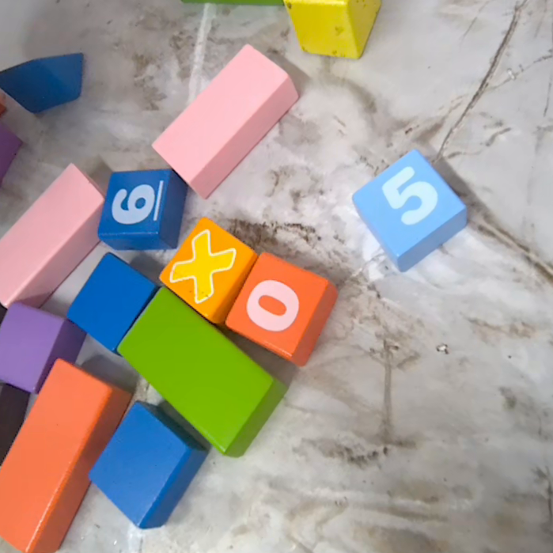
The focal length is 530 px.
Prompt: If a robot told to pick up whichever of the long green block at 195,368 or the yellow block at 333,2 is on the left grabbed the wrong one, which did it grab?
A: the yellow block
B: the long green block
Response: A

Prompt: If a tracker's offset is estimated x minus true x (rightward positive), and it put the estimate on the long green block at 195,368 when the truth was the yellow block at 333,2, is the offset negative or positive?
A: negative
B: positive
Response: A

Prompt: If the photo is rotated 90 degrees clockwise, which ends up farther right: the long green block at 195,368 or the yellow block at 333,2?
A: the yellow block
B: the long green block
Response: A

